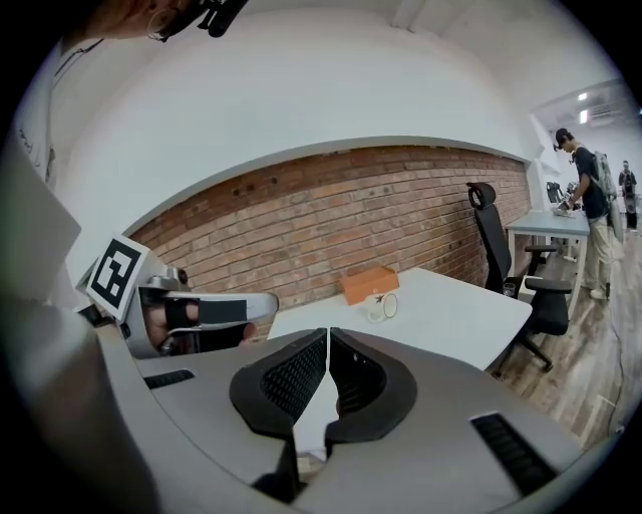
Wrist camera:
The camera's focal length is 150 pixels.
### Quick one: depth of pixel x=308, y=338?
8.9 cm

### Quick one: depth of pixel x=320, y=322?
55.4 cm

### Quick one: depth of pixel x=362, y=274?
72.9 cm

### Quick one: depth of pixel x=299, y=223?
69.2 cm

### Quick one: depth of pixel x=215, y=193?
62.2 cm

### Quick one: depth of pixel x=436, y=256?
81.0 cm

